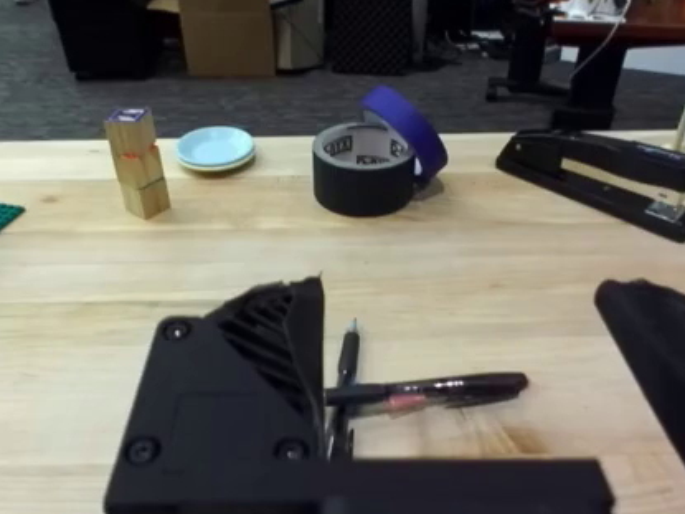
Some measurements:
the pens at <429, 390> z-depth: 36.0 centimetres
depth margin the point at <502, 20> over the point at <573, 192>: 291.0 centimetres
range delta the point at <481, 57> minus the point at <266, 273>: 292.2 centimetres
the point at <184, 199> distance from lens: 55.5 centimetres
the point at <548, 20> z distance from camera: 138.6 centimetres
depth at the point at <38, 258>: 48.0 centimetres
